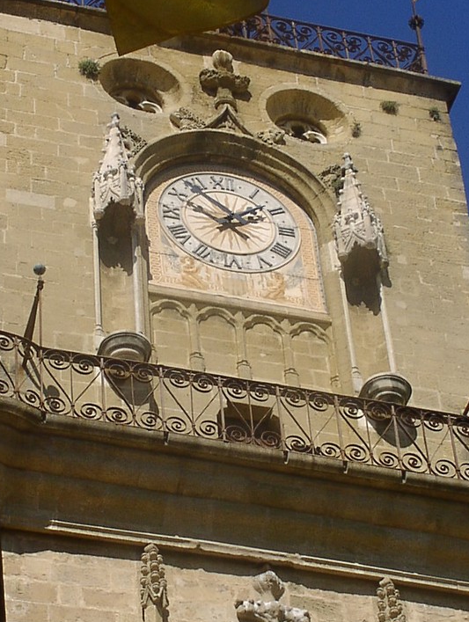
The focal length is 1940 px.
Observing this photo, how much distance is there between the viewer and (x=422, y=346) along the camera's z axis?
2245 centimetres

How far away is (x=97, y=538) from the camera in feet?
60.0

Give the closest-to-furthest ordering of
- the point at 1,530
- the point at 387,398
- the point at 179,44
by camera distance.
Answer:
1. the point at 1,530
2. the point at 387,398
3. the point at 179,44

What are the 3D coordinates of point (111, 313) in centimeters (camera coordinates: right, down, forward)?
(-137, 3, 2154)

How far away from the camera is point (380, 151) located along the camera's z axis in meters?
25.1

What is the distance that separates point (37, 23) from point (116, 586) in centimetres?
948

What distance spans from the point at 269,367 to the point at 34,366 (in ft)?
10.1

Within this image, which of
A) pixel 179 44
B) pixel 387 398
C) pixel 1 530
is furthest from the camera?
pixel 179 44

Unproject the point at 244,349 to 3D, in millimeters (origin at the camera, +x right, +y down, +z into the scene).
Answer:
(109, 435, 21795)

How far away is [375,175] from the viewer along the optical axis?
24.7 metres

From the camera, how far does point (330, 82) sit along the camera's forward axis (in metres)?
26.1

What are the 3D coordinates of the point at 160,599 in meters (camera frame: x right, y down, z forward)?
(-0.68, 2.67, 17.90)

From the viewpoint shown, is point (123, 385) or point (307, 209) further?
point (307, 209)

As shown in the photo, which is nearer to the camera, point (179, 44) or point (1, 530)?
point (1, 530)

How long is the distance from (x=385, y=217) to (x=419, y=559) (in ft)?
19.8

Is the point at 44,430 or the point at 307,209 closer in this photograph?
the point at 44,430

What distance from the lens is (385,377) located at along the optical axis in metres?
21.2

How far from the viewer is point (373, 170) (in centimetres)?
2478

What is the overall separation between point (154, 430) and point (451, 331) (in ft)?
17.1

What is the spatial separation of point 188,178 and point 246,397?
4300 mm

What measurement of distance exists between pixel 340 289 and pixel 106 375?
397 centimetres

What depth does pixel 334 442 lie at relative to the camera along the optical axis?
817 inches

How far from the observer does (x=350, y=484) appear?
1922cm
